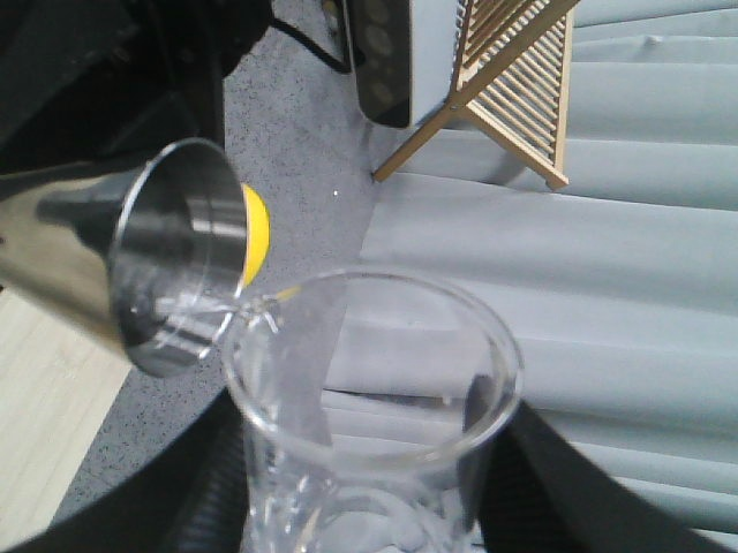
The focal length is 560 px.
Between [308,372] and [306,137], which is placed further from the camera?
[306,137]

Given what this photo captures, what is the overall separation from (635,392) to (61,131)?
0.625 m

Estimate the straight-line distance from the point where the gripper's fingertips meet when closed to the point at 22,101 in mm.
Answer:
103

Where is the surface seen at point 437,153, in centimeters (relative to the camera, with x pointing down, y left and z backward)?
(-17.7, -10.3, -90.2)

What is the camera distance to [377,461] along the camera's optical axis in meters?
0.075

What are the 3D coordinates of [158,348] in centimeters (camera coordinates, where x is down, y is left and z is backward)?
(1.8, 4.5, -12.0)

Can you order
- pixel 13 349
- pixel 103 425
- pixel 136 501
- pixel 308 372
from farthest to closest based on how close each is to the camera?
1. pixel 103 425
2. pixel 13 349
3. pixel 308 372
4. pixel 136 501

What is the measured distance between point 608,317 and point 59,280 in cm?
72.0

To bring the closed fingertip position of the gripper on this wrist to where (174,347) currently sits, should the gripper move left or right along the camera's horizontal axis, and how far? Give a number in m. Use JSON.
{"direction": "left", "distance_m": 0.044}

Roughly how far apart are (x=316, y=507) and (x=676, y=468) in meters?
0.580

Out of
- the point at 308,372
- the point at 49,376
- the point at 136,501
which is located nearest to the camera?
the point at 136,501

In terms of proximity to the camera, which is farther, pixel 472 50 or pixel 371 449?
pixel 472 50

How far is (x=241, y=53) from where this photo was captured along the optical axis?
0.165 meters

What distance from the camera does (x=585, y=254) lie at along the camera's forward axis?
742mm

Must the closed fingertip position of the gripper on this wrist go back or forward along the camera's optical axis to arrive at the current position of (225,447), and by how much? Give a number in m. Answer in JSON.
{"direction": "back", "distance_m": 0.030}

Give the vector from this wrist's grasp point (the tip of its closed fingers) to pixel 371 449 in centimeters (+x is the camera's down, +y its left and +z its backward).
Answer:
(1.2, 0.1, -1.6)

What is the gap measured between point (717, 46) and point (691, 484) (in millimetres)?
737

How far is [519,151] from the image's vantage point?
29.07 inches

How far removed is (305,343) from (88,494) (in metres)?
0.305

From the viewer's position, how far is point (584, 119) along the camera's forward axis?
2.935 feet

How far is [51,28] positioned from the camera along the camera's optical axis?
0.409 feet

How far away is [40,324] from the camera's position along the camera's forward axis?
27.7 centimetres

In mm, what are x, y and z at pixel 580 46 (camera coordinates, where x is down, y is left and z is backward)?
(-382, -364, -998)

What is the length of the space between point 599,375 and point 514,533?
596 millimetres

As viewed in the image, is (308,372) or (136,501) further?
(308,372)

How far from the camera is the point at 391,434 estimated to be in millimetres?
135

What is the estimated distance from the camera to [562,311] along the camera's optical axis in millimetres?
743
